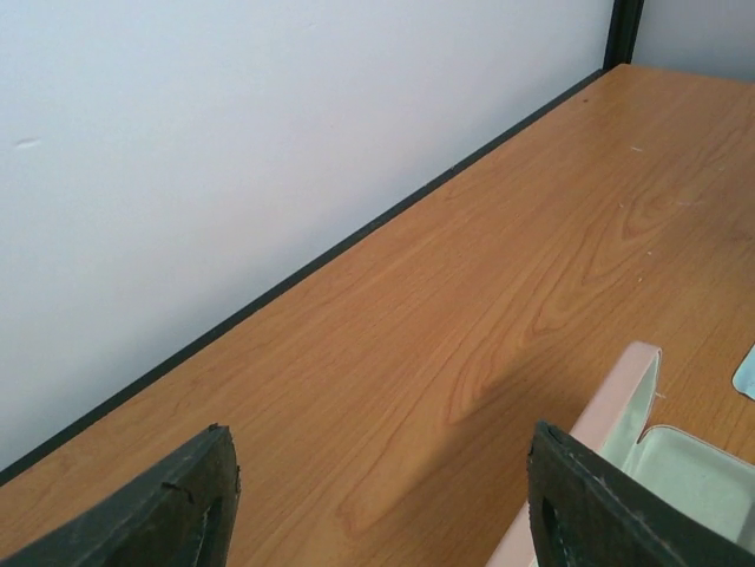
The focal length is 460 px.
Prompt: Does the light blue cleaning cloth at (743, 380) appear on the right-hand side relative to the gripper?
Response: yes

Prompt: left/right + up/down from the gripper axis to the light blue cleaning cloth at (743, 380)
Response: 23.6 cm to the right; 10.8 cm down

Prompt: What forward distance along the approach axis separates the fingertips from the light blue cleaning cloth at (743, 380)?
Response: 17.3 cm

